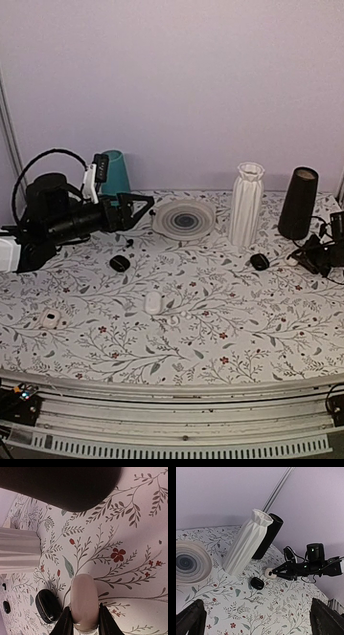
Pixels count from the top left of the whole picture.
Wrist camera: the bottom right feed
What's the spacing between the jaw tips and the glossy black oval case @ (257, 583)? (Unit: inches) about 14.7 inches
